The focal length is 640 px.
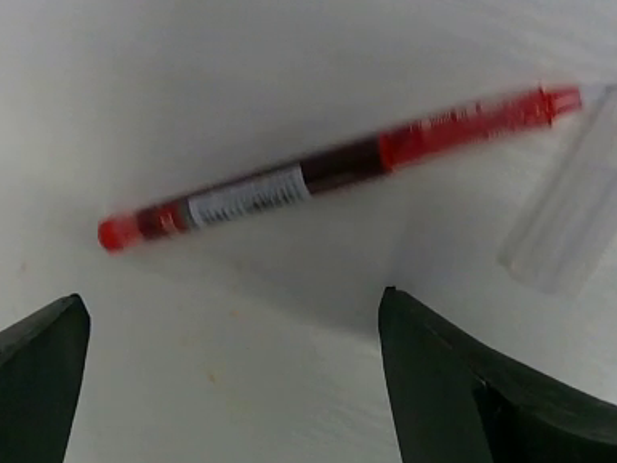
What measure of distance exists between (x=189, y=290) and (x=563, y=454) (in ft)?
0.403

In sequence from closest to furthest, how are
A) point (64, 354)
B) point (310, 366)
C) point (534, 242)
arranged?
point (64, 354), point (534, 242), point (310, 366)

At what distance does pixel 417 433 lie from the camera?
12.0 cm

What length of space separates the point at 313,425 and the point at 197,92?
3.77 inches

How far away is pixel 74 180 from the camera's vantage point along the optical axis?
0.169 m

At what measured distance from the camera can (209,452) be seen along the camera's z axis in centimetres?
18.9

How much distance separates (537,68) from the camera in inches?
5.38

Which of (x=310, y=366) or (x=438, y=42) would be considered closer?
(x=438, y=42)

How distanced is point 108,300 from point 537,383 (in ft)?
0.411

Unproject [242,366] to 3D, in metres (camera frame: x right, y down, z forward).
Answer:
(-0.019, 0.038, 0.176)

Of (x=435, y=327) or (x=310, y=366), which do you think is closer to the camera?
(x=435, y=327)

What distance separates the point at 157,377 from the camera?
18.4cm

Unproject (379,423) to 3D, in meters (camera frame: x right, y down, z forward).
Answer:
(0.019, 0.052, 0.173)

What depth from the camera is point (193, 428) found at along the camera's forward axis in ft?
0.615

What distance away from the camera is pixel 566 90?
13.6 centimetres

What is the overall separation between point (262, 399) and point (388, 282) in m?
0.052

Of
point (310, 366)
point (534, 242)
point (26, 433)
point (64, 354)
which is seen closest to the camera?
point (26, 433)

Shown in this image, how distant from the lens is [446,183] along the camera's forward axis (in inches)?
5.84

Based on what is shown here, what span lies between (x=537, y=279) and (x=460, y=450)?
0.222 feet

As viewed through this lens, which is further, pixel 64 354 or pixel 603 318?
pixel 603 318

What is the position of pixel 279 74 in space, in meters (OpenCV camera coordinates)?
(-0.007, -0.037, 0.148)

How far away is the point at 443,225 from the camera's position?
15.2 cm

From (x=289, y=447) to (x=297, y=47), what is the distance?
110 millimetres
